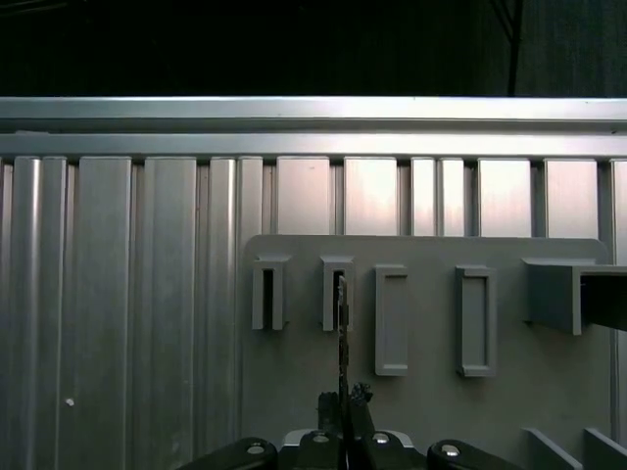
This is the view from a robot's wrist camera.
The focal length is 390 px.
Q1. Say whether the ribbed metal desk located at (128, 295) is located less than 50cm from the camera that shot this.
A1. Yes.

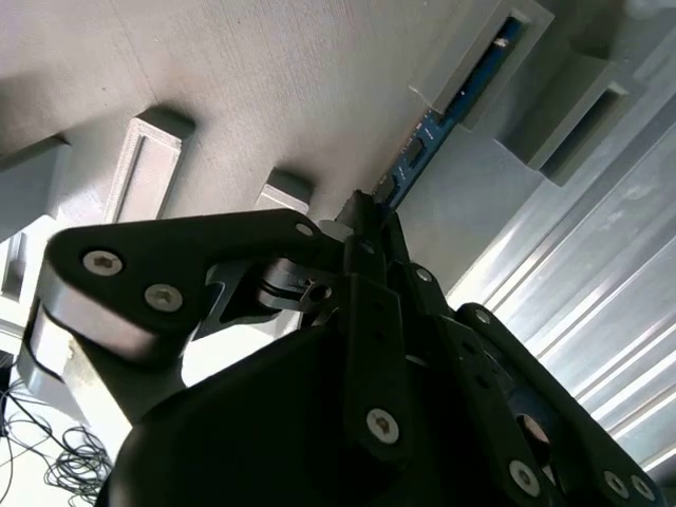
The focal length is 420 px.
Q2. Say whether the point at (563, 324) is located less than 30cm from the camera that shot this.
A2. Yes.

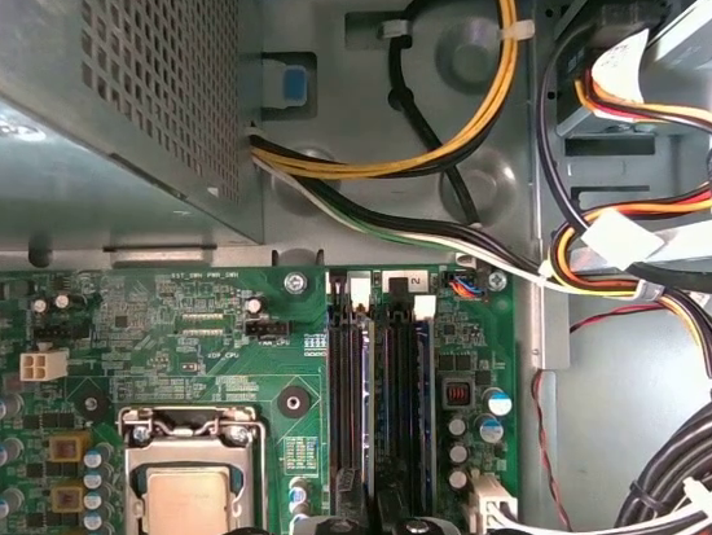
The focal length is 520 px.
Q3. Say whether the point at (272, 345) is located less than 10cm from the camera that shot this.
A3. No.

